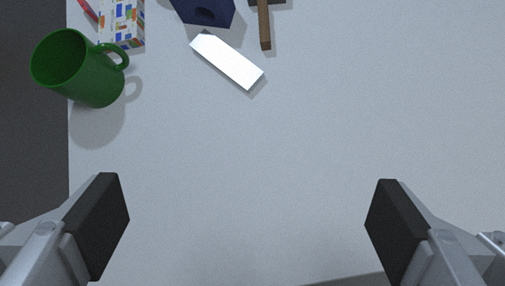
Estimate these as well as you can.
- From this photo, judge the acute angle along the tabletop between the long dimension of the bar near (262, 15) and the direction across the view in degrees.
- 87 degrees
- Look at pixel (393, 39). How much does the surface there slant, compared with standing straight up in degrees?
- 90 degrees
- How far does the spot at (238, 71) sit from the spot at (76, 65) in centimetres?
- 25.4 cm
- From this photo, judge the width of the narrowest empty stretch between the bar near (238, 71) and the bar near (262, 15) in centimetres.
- 2.7 cm
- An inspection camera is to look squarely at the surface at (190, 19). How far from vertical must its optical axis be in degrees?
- 90 degrees
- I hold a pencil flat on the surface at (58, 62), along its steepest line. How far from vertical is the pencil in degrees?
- 1 degree
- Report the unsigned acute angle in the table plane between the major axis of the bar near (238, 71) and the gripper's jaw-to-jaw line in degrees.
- 41 degrees
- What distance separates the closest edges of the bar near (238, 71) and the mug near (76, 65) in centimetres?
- 8.7 cm
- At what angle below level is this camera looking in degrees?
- 73 degrees
